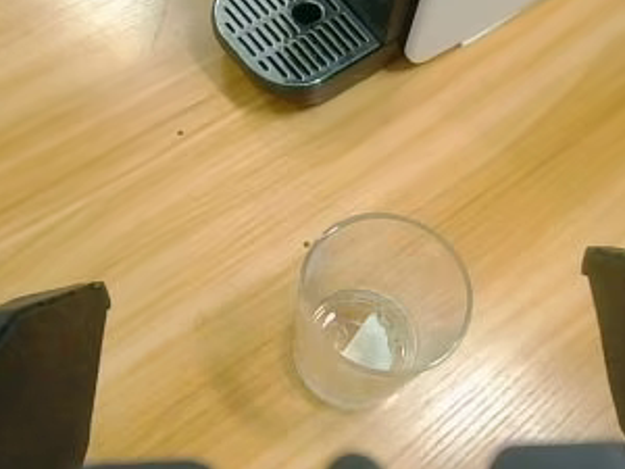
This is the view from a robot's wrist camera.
> what depth is the tumbler at (382, 313) at
About 33.7 centimeters
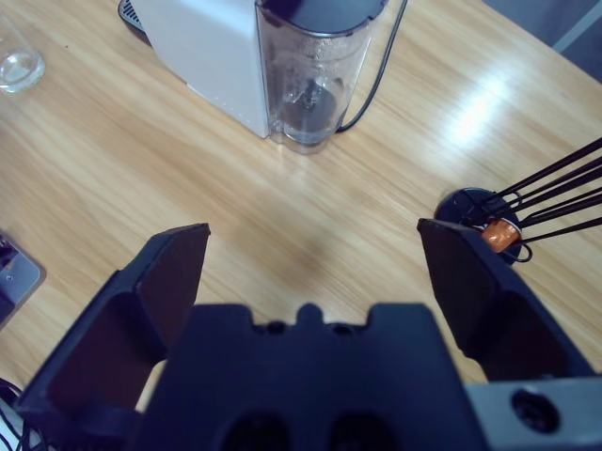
> what depth is the capsule stand at (499, 221) at
About 27.6 centimeters
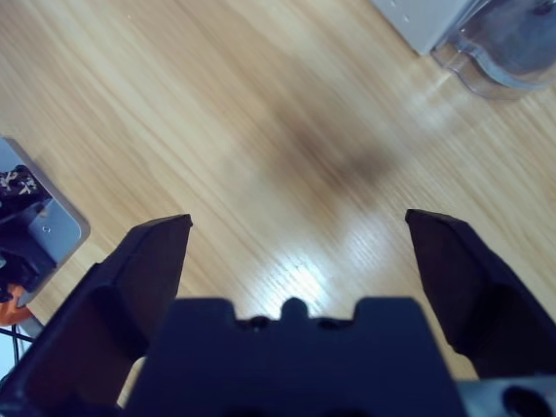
> what depth is the tank at (524, 42) at
About 13.2 centimeters
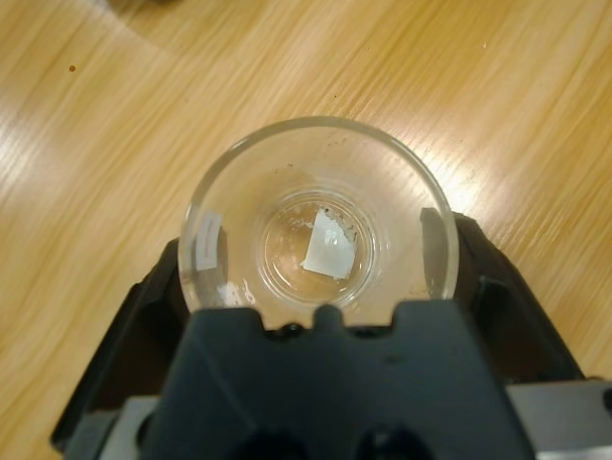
> what depth is the spot at pixel (531, 196) at
About 16.4 centimeters
